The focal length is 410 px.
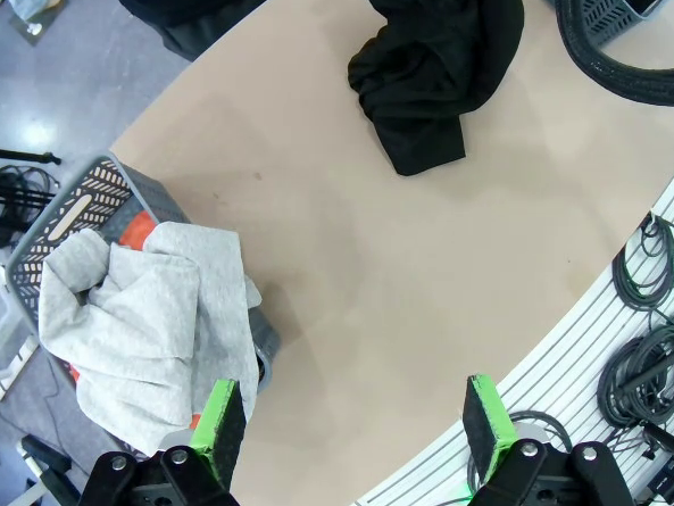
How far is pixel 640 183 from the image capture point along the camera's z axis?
1.583 ft

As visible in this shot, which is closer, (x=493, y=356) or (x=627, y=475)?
(x=493, y=356)

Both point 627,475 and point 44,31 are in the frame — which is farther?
point 44,31

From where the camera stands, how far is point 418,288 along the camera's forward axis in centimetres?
49.6

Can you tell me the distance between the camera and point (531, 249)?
490mm

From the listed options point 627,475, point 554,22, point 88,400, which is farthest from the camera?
point 627,475

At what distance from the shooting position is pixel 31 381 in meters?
1.419

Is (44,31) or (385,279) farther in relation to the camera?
(44,31)

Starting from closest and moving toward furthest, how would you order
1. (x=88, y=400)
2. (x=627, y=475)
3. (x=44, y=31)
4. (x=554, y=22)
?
(x=88, y=400) < (x=554, y=22) < (x=627, y=475) < (x=44, y=31)

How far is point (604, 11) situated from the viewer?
403 mm

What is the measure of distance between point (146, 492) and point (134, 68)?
5.620 ft

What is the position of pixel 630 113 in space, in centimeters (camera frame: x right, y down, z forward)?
(44.0, -21.2, 48.1)

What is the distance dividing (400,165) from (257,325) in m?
0.247

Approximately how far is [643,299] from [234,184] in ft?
2.397

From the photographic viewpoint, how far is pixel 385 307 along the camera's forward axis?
49.8 cm

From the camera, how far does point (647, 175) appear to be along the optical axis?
482 mm

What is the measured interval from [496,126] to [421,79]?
0.123 metres

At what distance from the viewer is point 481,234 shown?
492mm

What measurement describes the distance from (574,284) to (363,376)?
309mm

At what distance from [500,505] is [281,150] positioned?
0.478 metres

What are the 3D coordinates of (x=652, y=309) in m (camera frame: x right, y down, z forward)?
(0.607, 0.109, 0.619)

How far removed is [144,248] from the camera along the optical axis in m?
0.384

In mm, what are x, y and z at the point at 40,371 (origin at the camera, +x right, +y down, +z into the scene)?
(-1303, 514, 1415)
